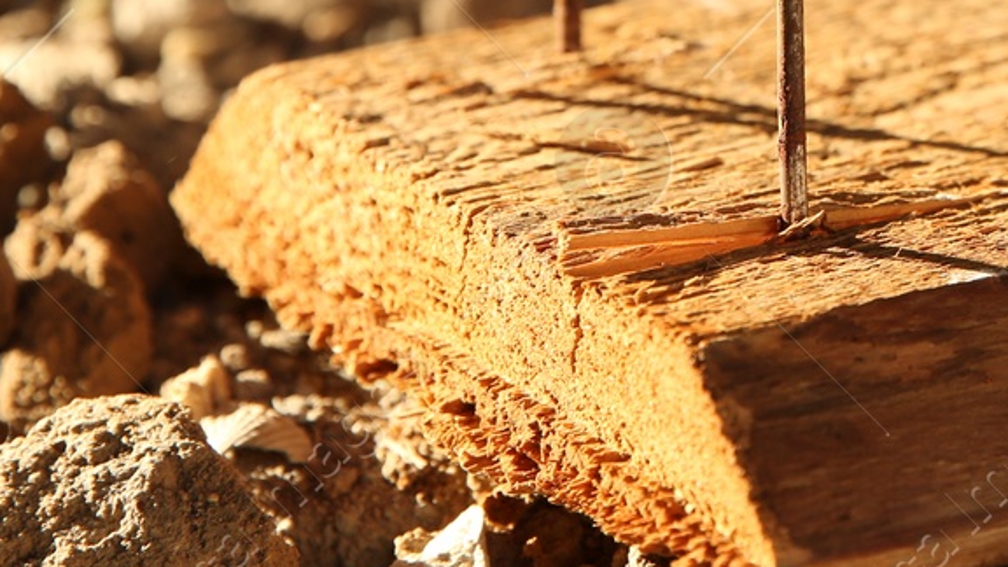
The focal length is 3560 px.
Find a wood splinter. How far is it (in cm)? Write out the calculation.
Position in the image: (716, 237)
Endpoints: (557, 258), (963, 202)
Span in pixels = √((963 − 557)² + (258 − 202)²) = 410 px
Real span ≈ 5.4 cm
Distance = focal length × real span / span in pixels = 3560 × 5.4 / 410 = 46.9 cm
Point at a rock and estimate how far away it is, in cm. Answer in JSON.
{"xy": [100, 566], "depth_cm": 46.4}
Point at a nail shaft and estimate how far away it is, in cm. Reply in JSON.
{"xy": [790, 20], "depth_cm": 46.7}
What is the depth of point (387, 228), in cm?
49.9
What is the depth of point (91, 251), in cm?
53.8
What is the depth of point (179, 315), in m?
0.55
